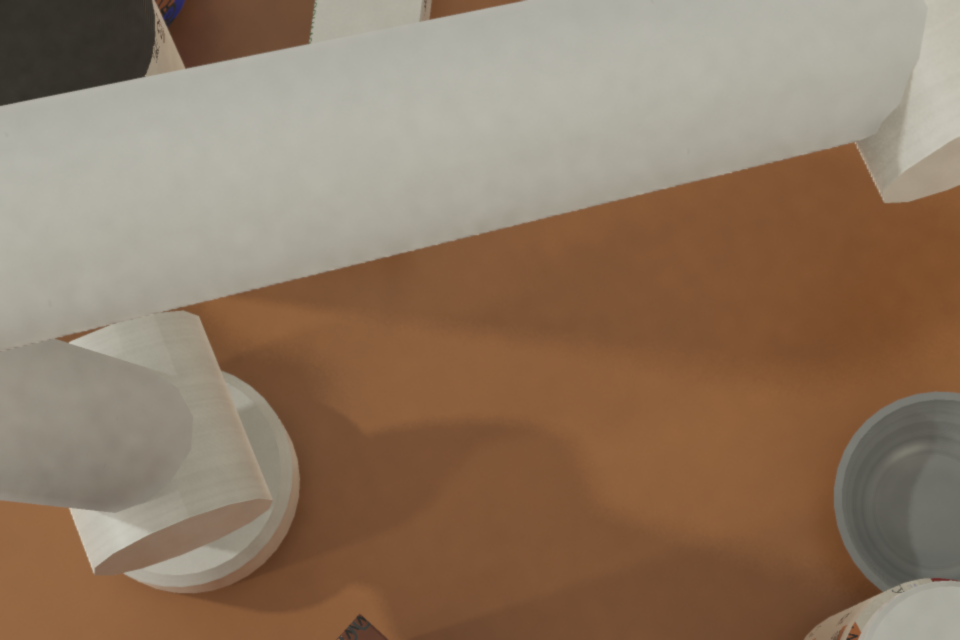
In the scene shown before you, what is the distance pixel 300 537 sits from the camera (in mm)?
761

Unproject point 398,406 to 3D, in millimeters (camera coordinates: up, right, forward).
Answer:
(-34, -32, 773)

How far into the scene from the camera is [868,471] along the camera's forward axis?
0.755 m

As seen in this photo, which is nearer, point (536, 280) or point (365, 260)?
point (365, 260)

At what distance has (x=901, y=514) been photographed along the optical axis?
2.483 ft

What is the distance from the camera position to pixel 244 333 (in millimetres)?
780

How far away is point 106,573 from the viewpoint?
0.664 metres

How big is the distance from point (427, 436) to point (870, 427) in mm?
172

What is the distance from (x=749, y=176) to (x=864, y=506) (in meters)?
0.142

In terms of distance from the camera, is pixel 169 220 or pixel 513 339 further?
pixel 513 339

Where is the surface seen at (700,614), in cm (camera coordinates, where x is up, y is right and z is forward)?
(-11.4, 8.5, 75.3)

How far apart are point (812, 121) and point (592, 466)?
32.9 centimetres

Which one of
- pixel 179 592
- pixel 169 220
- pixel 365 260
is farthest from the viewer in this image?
pixel 179 592

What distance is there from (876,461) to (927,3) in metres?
0.328

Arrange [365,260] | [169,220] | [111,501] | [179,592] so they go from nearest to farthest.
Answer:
[169,220], [365,260], [111,501], [179,592]

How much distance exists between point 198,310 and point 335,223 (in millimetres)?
380

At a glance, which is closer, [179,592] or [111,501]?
[111,501]

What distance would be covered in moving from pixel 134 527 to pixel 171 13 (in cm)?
25.5

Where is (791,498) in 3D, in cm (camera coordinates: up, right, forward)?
(-7.0, 12.2, 76.3)

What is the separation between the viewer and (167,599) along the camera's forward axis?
2.482 feet

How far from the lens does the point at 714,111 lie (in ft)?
1.447

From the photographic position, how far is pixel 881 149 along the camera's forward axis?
47.4 centimetres

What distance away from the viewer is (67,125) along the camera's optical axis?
1.295 ft
